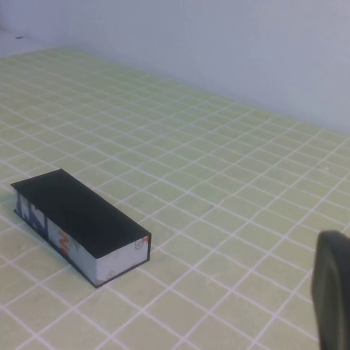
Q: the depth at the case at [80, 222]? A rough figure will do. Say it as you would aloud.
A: Forty-five centimetres.
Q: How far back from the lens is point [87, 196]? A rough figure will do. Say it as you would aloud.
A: Fifty centimetres.
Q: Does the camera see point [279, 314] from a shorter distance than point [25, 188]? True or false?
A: True.
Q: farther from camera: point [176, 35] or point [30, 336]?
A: Point [176, 35].
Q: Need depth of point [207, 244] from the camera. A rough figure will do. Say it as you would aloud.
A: Fifty centimetres.
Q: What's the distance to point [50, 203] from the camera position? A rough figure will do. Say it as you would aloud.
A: Forty-eight centimetres.
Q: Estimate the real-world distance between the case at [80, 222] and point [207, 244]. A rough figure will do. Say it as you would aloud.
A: Fifteen centimetres.
